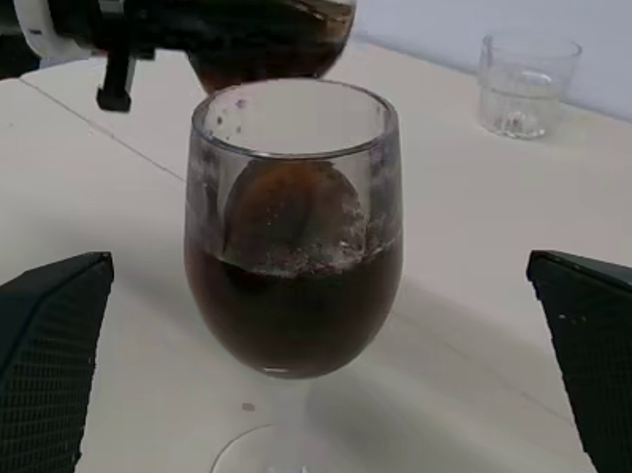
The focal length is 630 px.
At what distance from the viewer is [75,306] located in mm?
83

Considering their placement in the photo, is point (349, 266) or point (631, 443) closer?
point (631, 443)

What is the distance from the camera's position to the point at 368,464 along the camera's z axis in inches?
10.64

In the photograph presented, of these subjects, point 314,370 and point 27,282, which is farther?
point 314,370

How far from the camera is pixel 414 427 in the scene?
288 millimetres

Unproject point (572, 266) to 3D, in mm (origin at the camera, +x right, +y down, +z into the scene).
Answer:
(37, 4, 95)

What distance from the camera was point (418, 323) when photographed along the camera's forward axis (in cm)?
34.6

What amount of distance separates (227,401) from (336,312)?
13.4 centimetres

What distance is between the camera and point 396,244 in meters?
0.206

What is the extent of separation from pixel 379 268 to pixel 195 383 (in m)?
0.150

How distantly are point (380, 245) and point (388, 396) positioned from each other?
5.53 inches

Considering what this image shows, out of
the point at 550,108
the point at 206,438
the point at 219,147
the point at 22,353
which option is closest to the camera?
the point at 22,353

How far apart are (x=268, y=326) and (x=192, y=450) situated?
0.391 ft

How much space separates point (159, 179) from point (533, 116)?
32.4 cm

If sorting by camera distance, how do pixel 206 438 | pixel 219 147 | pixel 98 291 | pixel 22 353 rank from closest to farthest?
1. pixel 22 353
2. pixel 98 291
3. pixel 219 147
4. pixel 206 438

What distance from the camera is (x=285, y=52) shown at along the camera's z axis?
229 millimetres

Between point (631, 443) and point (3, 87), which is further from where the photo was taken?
point (3, 87)

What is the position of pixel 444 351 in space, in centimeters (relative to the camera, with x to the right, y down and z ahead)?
(6.5, 5.9, 33.0)

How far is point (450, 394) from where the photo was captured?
1.005 ft

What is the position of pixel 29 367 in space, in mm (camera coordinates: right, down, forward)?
(-32, 15, 67)

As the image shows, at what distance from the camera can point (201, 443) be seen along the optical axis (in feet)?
0.890

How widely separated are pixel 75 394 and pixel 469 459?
229mm

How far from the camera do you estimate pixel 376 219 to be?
17.8 cm
